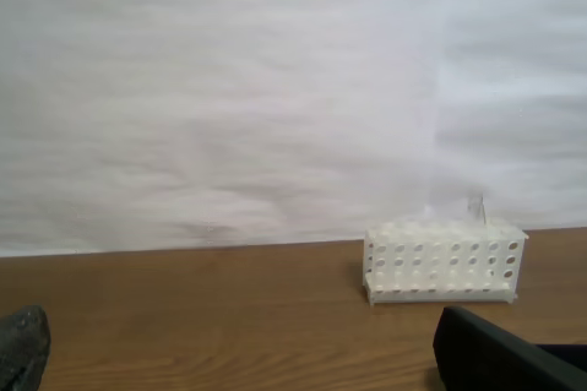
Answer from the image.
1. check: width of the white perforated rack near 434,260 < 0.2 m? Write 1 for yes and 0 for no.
1
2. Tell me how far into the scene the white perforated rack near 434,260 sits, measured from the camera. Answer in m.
Looks like 0.485 m.
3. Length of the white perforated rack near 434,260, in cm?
I'd say 18.5 cm.
